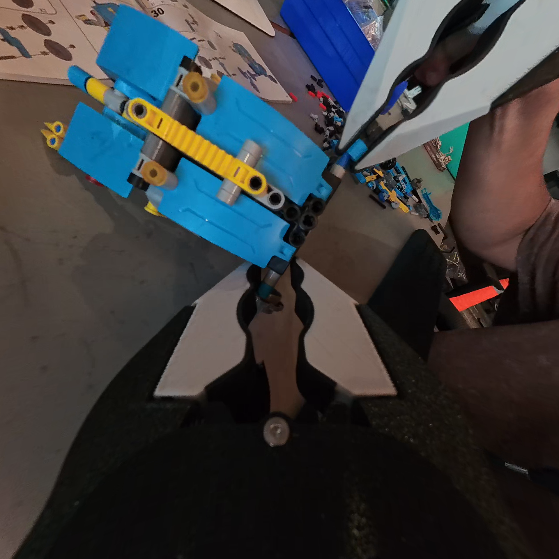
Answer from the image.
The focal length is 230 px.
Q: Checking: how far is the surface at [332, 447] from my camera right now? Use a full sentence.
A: Along the camera's viewing axis, the surface at [332, 447] is 4.9 centimetres out.
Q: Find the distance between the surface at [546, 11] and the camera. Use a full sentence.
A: The picture puts the surface at [546, 11] at a depth of 9.7 centimetres.
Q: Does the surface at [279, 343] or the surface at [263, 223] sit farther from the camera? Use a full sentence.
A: Seen from the camera, of the surface at [279, 343] and the surface at [263, 223] the further one is the surface at [279, 343].
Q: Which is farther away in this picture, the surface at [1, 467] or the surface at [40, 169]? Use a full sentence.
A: Comparing the surface at [1, 467] with the surface at [40, 169], the object at greater depth is the surface at [40, 169].
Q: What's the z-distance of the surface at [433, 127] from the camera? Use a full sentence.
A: The surface at [433, 127] is at a depth of 11.6 centimetres.
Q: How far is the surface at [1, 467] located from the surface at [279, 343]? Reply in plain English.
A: Straight-line distance, the surface at [1, 467] to the surface at [279, 343]: 14.9 centimetres.
